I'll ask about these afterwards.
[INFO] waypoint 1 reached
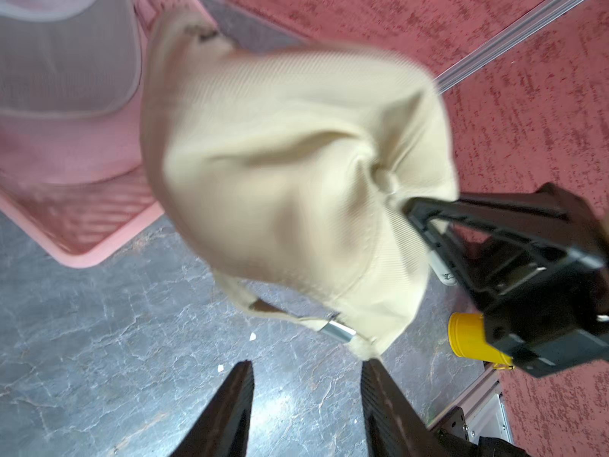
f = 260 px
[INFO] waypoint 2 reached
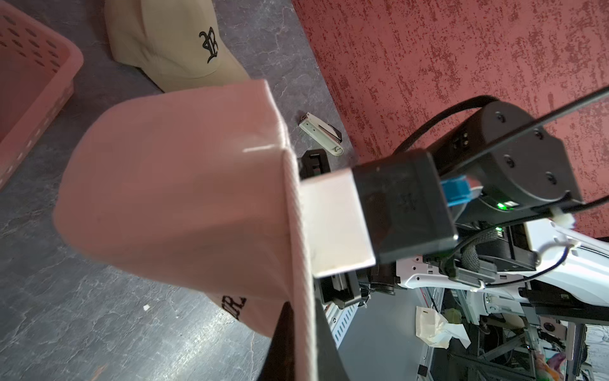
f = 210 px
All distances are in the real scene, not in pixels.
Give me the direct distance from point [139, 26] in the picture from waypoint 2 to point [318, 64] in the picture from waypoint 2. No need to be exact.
Around 0.49 m.
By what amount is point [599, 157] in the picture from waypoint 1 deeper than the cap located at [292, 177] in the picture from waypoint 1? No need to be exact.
Around 0.41 m.
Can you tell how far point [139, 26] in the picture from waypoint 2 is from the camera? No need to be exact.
Around 0.29 m.
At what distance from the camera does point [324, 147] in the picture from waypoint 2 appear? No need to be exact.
Around 0.61 m.
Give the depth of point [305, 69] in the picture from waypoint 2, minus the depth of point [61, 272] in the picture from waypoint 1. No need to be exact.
0.38 m.
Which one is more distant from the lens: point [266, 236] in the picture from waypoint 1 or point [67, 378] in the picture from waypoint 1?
Point [67, 378] in the picture from waypoint 1.
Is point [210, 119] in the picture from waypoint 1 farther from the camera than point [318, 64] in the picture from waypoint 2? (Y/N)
N.
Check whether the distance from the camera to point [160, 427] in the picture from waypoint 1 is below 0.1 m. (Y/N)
N.
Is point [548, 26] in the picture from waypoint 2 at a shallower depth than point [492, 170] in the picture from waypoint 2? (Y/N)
N.
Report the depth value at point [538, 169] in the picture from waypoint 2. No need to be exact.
Around 0.13 m.
